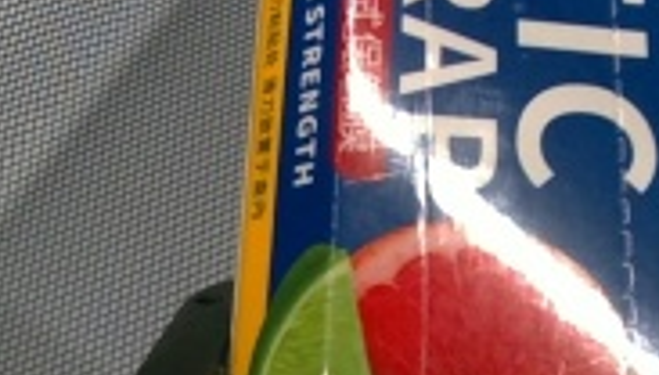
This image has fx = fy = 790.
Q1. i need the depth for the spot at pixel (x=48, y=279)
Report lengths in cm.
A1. about 29.1 cm

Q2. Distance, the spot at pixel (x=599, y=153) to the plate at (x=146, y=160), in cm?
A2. no plate visible

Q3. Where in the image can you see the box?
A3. (x=495, y=290)

